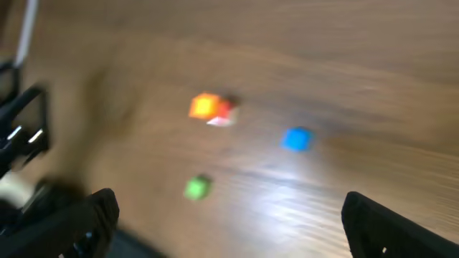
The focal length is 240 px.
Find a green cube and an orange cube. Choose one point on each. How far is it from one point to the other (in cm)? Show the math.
Green cube: pixel (198, 185), depth ≈ 37.0 cm
Orange cube: pixel (206, 101), depth ≈ 32.3 cm
Offset across the image ≈ 12.8 cm
Depth offset = 37.0 − 32.3 = 4.7 cm
Distance = √(offset across the image² + depth offset²) = √(12.8² + 4.7²) = 13.6 cm
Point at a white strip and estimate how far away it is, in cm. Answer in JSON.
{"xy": [23, 49], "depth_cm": 65.6}
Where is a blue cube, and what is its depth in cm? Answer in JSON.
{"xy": [297, 140], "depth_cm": 31.1}
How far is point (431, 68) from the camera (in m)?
0.287
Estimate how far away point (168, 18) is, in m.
0.464
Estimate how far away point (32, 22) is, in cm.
65.6
